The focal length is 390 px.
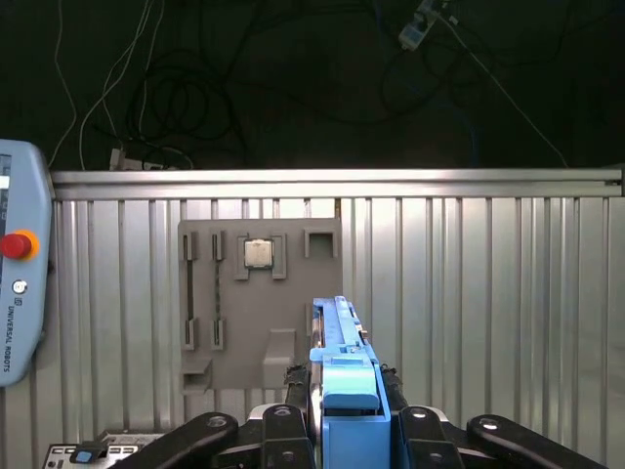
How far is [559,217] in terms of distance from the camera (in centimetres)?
51.0

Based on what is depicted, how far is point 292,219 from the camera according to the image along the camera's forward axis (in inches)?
19.34

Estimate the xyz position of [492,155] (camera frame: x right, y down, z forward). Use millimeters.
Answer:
(634, -294, 1351)

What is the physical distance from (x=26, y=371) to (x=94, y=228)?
0.20 metres

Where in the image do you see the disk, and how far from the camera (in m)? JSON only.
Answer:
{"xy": [339, 337], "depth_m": 0.162}

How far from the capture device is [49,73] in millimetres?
1305

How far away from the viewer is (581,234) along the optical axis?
0.51 m

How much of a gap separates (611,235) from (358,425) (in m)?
0.56

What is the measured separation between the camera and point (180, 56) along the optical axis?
1305mm

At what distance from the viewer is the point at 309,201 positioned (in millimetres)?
501

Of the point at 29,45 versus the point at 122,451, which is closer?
the point at 122,451

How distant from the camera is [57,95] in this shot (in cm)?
130.6

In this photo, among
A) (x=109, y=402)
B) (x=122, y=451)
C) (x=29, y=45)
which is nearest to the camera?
(x=122, y=451)

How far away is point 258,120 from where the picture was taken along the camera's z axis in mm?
1316

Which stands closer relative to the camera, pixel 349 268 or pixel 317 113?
pixel 349 268

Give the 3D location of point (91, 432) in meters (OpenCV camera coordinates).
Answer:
(-0.288, 0.251, 0.497)

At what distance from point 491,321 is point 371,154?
92.0cm

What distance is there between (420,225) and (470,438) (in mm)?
415
